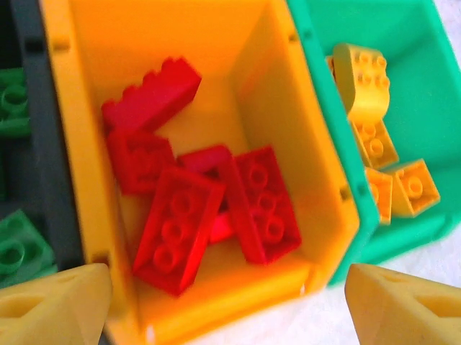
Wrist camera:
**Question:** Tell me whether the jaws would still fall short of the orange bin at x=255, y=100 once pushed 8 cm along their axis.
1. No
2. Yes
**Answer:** 2. Yes

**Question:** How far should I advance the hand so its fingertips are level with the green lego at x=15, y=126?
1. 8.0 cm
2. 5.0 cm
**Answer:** 1. 8.0 cm

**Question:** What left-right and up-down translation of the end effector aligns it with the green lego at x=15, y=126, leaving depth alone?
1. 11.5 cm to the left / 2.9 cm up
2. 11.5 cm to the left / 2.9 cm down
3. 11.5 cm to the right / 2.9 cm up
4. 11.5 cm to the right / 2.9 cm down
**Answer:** 1. 11.5 cm to the left / 2.9 cm up

